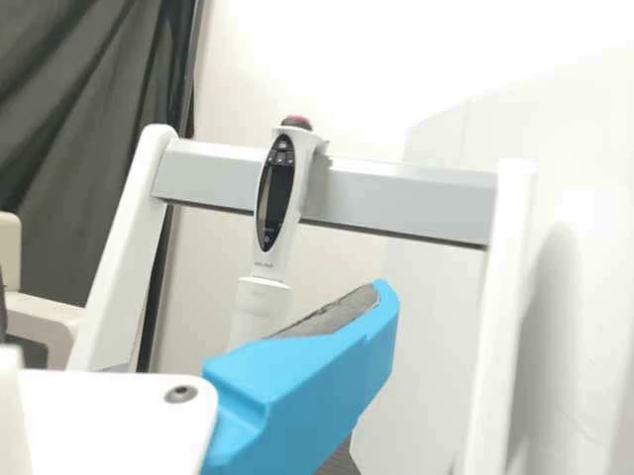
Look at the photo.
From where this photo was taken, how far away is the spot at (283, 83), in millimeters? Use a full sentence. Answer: From the viewpoint of this photo, the spot at (283, 83) is 1163 mm away.
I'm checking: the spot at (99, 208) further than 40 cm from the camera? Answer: Yes.
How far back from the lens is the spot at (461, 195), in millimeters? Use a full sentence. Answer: Relative to the camera, the spot at (461, 195) sits at a depth of 283 mm.
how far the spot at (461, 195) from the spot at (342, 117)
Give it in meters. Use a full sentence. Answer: In the real scene, the spot at (461, 195) and the spot at (342, 117) are separated by 0.88 m, point to point.
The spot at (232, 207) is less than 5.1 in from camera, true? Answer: No.
